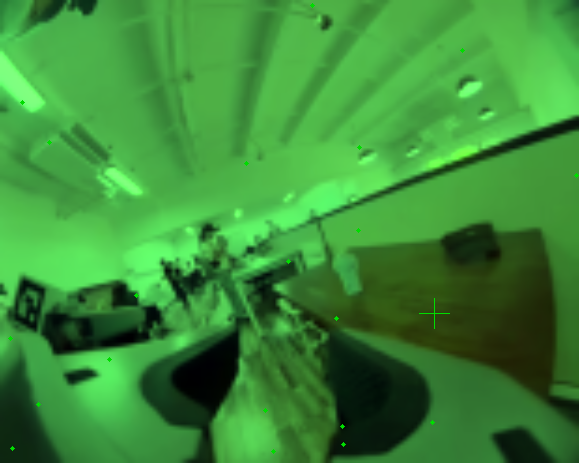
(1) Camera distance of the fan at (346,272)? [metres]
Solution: About 0.49 m.
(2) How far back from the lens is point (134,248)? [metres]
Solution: About 3.68 m.
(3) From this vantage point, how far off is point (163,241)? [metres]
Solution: About 4.87 m.
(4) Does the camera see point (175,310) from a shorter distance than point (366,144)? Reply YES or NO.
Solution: YES.
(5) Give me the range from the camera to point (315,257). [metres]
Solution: About 1.43 m.
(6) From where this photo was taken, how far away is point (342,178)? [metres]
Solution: About 5.52 m.
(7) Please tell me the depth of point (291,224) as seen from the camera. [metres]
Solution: About 5.89 m.
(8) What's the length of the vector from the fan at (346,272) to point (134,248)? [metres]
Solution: About 5.41 m.
